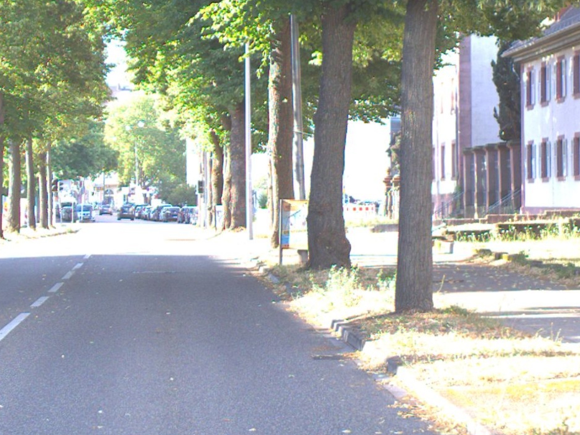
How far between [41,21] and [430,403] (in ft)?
171

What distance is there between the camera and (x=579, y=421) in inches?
528

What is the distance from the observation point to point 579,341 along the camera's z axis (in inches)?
786

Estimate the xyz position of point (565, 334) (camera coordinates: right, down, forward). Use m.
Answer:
(2.70, 1.14, 21.06)

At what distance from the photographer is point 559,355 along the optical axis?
1792cm

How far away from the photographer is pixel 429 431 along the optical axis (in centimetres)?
1392

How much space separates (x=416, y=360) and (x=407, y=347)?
1.00 m

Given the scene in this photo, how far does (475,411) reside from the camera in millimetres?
14274

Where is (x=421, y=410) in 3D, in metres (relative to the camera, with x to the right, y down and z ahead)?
(0.94, 1.37, 15.32)

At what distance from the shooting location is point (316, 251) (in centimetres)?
3868

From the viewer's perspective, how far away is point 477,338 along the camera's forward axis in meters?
19.6

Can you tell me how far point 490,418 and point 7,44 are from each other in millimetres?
53748

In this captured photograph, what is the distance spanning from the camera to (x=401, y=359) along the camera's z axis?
18.4 meters

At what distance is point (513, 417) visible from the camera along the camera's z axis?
13146 mm

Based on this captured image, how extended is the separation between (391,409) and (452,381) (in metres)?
0.80

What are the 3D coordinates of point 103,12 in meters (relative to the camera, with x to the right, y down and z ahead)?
(-6.88, -7.53, 78.51)
